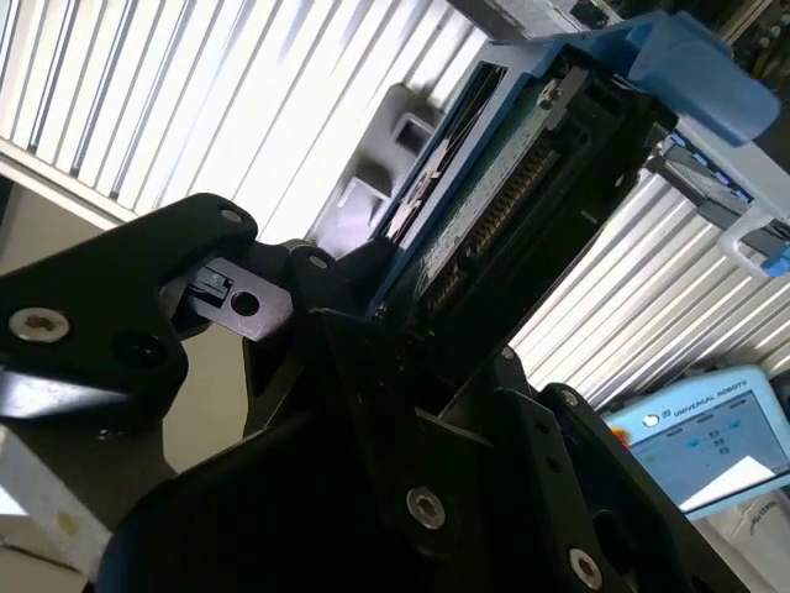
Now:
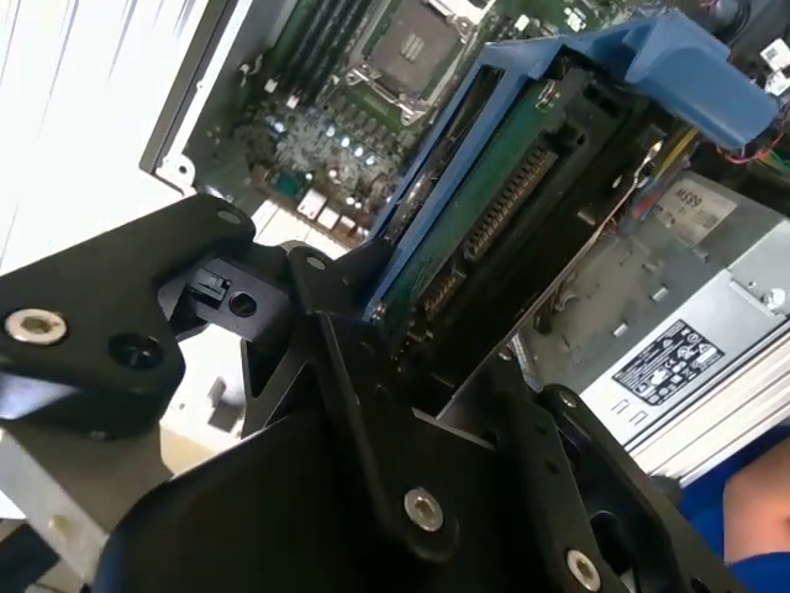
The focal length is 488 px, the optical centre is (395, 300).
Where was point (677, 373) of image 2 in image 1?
out of view
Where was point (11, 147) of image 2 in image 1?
out of view
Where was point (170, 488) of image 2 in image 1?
on the gripper
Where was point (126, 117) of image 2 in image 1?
out of view
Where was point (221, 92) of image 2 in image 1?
out of view
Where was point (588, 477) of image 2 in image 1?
on the gripper
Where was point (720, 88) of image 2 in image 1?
moved
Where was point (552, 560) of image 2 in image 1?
on the gripper
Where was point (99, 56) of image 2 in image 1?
out of view
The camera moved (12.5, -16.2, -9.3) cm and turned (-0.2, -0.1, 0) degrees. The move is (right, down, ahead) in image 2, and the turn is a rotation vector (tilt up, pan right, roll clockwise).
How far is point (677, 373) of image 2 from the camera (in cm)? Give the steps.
Same point in image 1: out of view, so can't triangulate
Depth ≈ 35.5 cm
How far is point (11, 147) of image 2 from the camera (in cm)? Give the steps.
Same point in image 1: out of view, so can't triangulate
Depth ≈ 46.2 cm
